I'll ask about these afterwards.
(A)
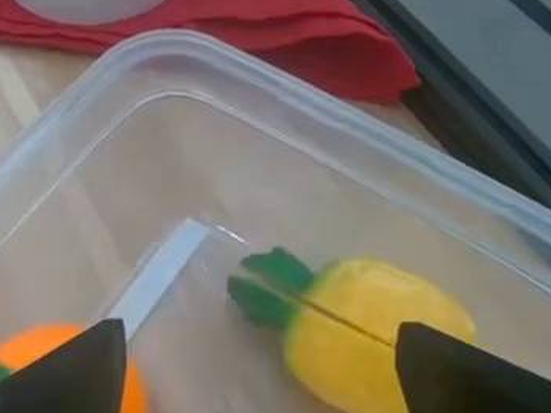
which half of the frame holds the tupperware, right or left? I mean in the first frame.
left

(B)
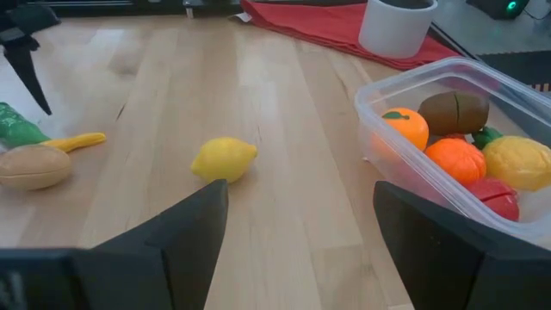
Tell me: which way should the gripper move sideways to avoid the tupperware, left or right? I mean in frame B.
left

